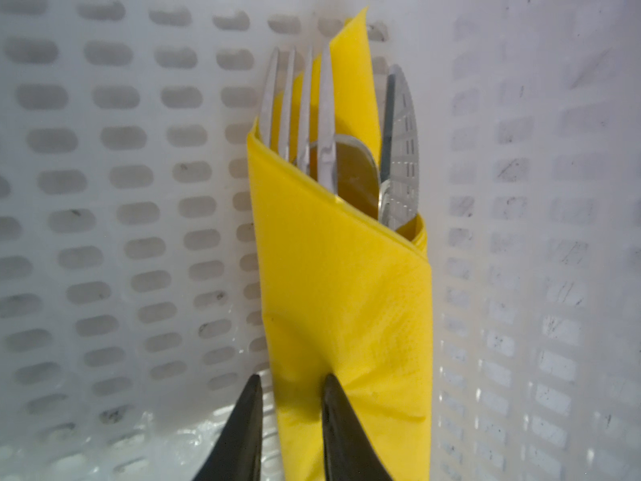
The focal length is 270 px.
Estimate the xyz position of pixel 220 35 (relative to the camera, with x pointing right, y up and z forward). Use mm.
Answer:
(-29, 55, 75)

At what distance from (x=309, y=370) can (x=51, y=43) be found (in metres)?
0.105

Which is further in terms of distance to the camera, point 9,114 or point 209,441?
point 209,441

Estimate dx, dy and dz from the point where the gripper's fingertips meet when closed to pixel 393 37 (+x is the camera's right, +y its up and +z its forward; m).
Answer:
(0.035, 0.115, 0.000)

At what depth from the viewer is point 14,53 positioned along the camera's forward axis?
5.8 centimetres

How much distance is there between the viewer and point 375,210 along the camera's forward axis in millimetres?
79

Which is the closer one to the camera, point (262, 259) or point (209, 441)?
point (262, 259)

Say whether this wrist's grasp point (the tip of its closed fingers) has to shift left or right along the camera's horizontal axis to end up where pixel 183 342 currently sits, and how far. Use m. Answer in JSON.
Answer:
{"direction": "left", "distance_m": 0.036}

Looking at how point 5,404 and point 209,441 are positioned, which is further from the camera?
point 209,441

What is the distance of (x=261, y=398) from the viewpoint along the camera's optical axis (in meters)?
0.083

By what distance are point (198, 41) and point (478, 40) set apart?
100 millimetres

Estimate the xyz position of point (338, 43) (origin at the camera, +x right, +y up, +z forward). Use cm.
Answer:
(0.5, 5.0, 7.4)

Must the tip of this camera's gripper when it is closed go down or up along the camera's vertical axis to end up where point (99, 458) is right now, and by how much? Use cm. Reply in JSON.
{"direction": "down", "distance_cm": 1.7}

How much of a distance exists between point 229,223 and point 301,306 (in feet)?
0.115

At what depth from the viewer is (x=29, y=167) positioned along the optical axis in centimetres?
6.3

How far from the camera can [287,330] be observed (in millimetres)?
79

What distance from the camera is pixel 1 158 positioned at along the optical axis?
0.060 meters

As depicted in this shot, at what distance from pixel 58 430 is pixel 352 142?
11.9 centimetres

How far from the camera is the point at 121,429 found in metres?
0.084

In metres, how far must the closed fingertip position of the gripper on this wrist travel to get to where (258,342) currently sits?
0.020

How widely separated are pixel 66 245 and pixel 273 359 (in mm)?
66

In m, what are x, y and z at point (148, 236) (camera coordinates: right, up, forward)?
(-0.052, 0.001, 0.077)

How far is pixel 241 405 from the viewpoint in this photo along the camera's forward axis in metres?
0.077

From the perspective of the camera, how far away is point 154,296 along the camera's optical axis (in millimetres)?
81
